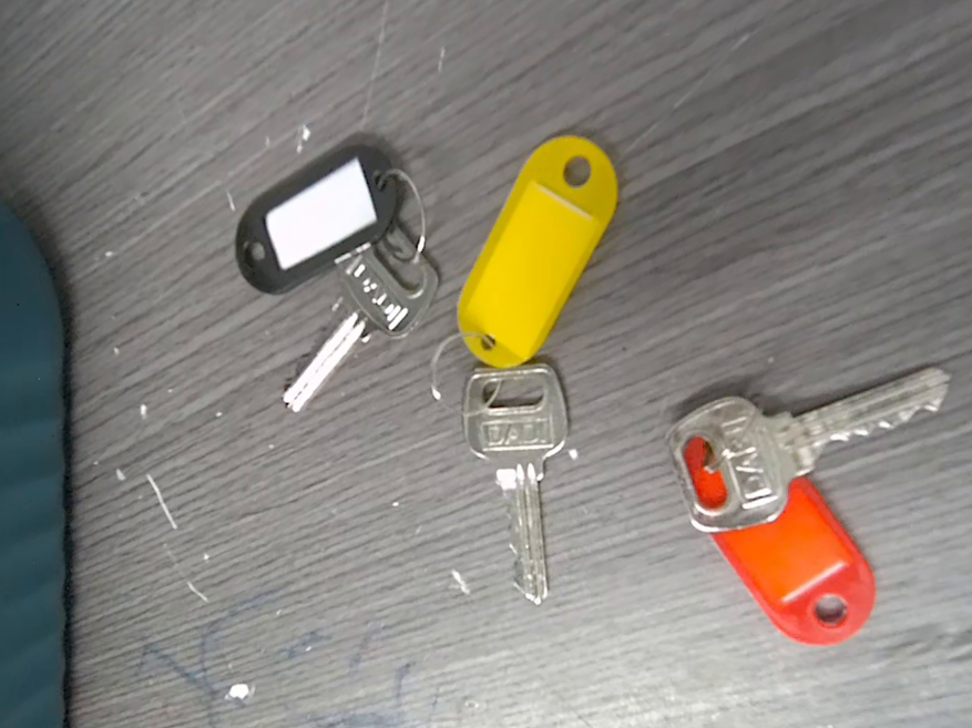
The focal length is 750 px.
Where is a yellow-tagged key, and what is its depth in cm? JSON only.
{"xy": [559, 207], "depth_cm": 16.0}
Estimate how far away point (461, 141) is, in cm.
16.9
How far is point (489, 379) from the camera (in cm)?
17.5
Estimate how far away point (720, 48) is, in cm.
14.6
